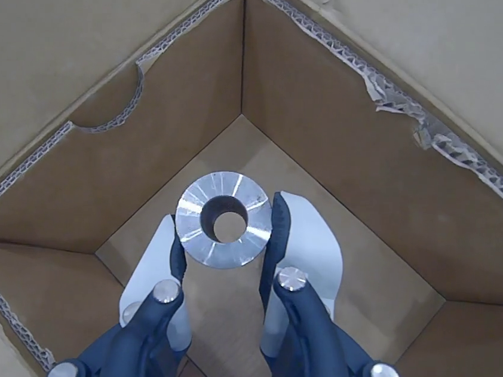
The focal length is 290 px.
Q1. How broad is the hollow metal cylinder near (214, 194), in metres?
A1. 0.038 m wide.

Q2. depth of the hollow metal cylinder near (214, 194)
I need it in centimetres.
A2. Around 11.6 cm.

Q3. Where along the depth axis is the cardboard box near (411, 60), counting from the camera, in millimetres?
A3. Its depth is about 152 mm.

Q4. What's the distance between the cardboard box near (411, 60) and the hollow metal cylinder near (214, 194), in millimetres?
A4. Looks like 136 mm.

